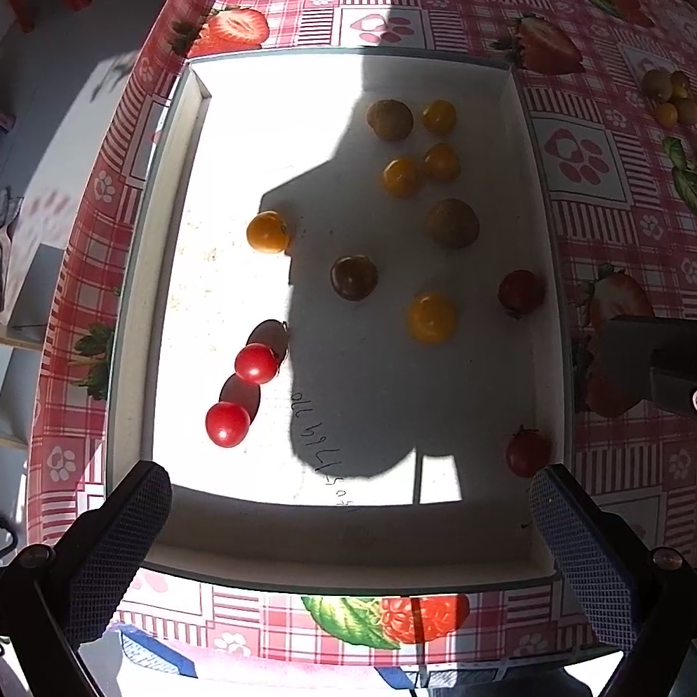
> Suppose you stand behind the camera facing the same way. Which shoulder, right or left, is the red tomato at 229,423 farther from? Format: JSON
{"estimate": "right"}
> From the camera's spot, on which side of the red tomato at 229,423 should I tell someone to look for the small orange fruit at 432,315, right or left? Format: JSON
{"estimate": "right"}
